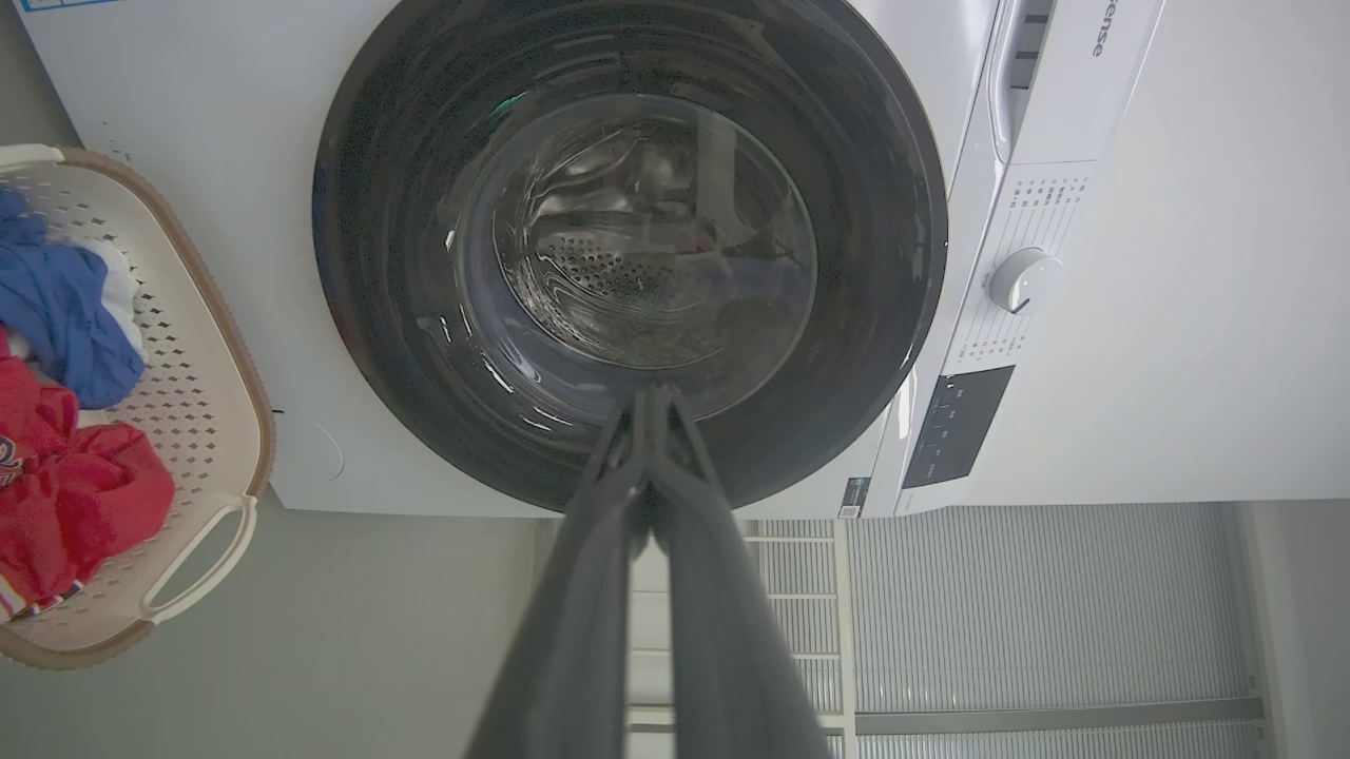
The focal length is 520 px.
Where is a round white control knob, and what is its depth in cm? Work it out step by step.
Location: (1020, 280)
Edge pixels: (1009, 312), (1040, 250)
Size in pixels = √((1040 − 1009)² + (312 − 250)²) = 69 px
True size ≈ 5.8 cm
Depth = focal length × true size ÷ size in pixels = 520 × 5.8 ÷ 69 = 43.7 cm
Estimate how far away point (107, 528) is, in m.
0.351
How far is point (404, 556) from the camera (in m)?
0.964
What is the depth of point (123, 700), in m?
0.455
